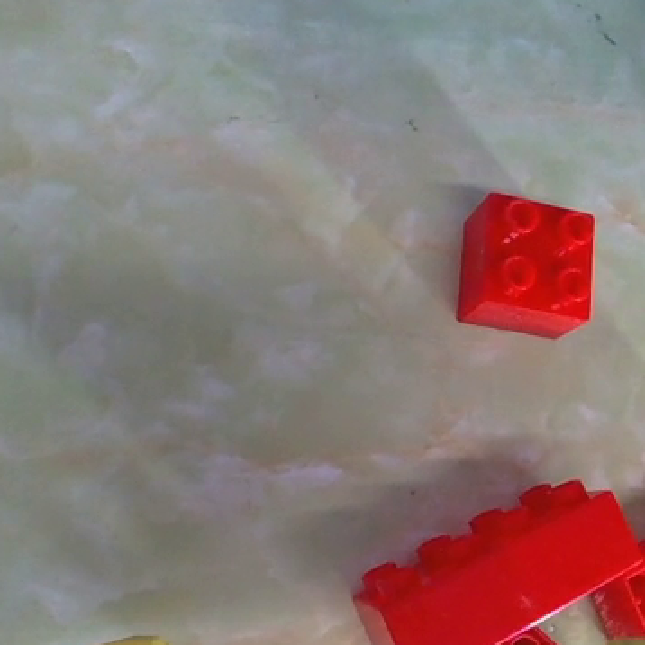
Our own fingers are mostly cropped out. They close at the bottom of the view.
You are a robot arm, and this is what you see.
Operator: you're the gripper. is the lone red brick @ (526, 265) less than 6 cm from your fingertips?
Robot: No
